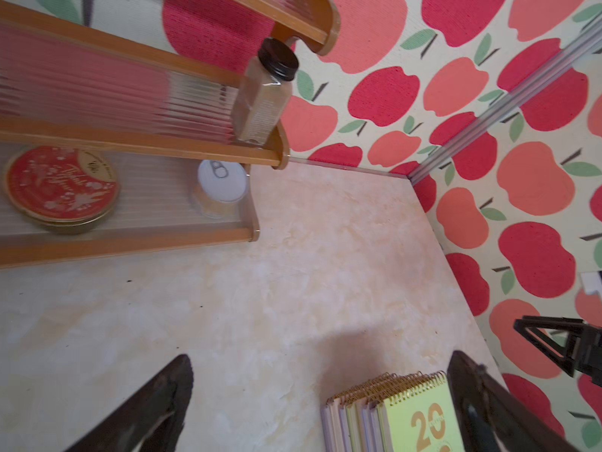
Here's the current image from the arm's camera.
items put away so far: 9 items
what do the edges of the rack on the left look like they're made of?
light brown wood
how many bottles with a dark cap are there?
there's just one.
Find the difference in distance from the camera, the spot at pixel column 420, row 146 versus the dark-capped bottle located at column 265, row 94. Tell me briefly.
Depth difference is 49.2cm.
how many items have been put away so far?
9 items
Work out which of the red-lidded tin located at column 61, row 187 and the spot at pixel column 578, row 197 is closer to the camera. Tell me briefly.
The red-lidded tin located at column 61, row 187 is closer.
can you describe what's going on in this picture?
it's a view down onto a pale, marbled-looking surface next to walls covered in a red and coral apple pattern. a wooden-edged rack on the left holds a few small containers, and a spiral-bound item with a number on it stands near the bottom. dark gripper fingers poke in at the bottom edge.
